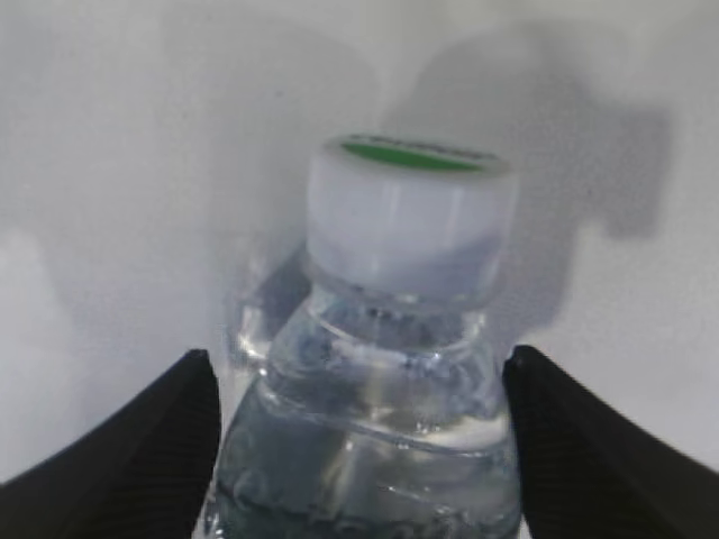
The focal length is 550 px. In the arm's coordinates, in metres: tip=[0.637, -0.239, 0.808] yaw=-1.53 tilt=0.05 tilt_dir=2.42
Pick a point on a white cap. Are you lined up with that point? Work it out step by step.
White cap: at (404, 225)
Spot straight below the gripper: (356, 363)
Error right in the picture ≈ 0.008 m
Error up in the picture ≈ 0.035 m
Picture right, in the arm's axes = (cos(yaw), sin(yaw)) = (cos(-1.53), sin(-1.53)) = (0.041, -0.999)
Picture up, in the arm's axes = (-sin(yaw), cos(yaw)) = (0.999, 0.041)
Move = error right · picture right + error up · picture up = 0.008 · (0.041, -0.999) + 0.035 · (0.999, 0.041) = (0.035, -0.007) m
New position = tip + move = (0.637, -0.239) + (0.035, -0.007) = (0.672, -0.246) m
Distance to move = √(0.035² + (-0.007)²) = 0.036 m
Lined up (within 0.02 m)? 0.036 ≥ 0.02, so no
